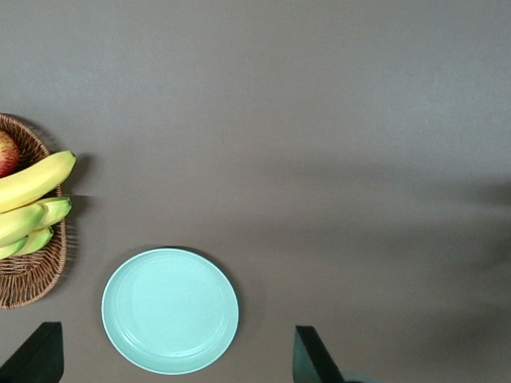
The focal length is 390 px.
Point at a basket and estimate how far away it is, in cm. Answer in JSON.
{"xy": [13, 281], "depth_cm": 57.5}
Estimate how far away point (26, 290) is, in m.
0.568
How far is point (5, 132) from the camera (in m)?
0.512
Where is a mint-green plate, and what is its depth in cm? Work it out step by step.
Location: (171, 308)
Edges: (102, 311), (237, 311)
Size in pixels = 237 − 102 = 135 px
Physical size ≈ 19.9 cm
Distance from the camera = focal length × physical size ÷ size in pixels = 390 × 19.9 ÷ 135 = 57.5 cm
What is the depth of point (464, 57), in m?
0.504
